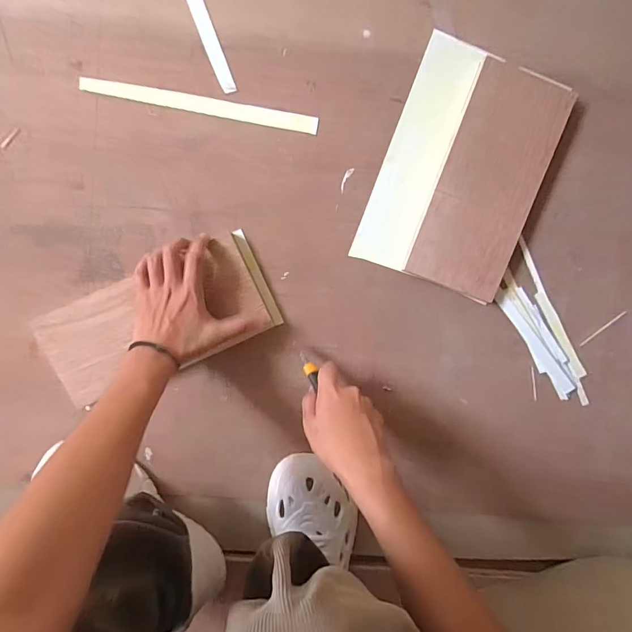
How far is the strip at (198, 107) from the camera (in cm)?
46.0
